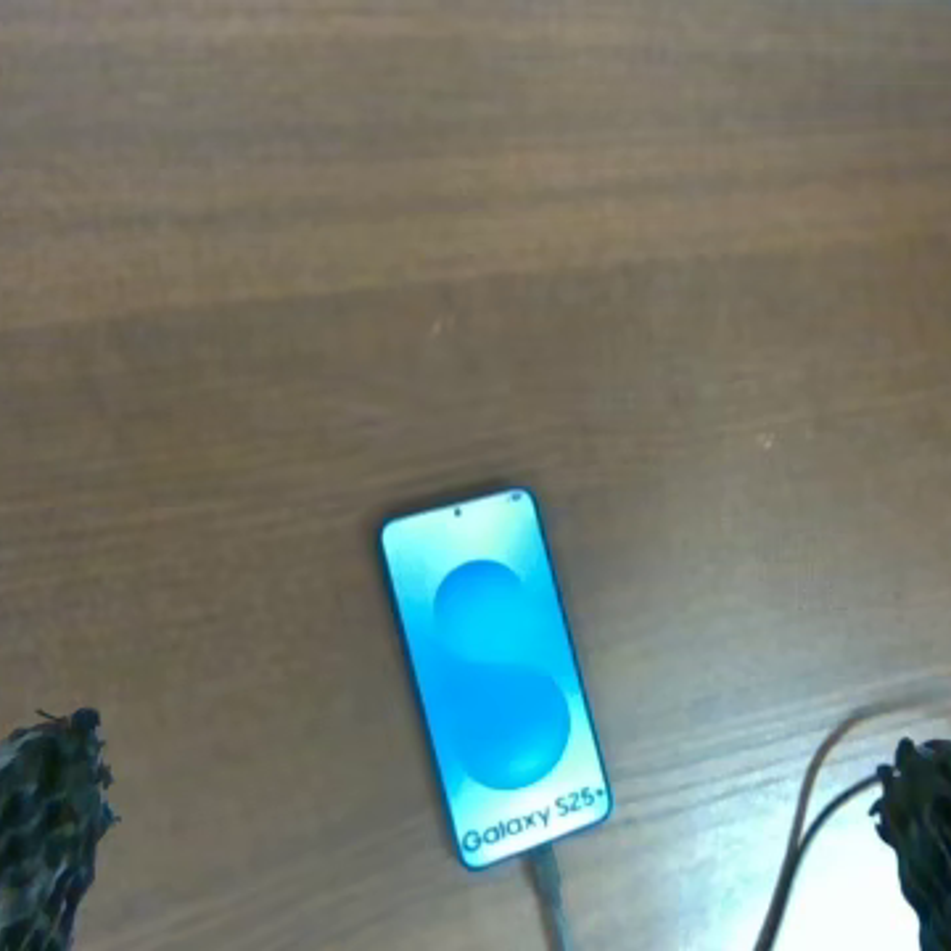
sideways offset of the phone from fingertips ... 0.9 cm left
